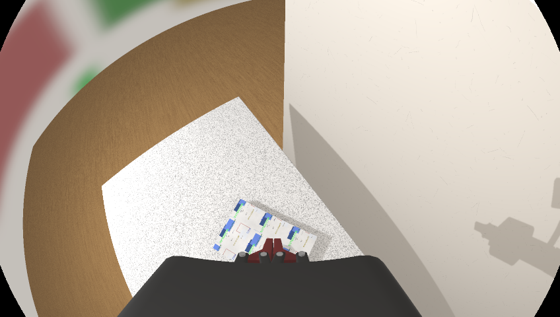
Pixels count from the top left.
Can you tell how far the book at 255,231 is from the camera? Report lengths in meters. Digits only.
0.435
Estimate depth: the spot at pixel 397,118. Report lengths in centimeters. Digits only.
38.6
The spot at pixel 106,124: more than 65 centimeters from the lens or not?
Yes.
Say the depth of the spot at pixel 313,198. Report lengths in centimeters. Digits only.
49.8
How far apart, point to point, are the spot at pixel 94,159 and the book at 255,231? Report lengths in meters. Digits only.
2.337
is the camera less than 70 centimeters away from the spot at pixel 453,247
Yes.
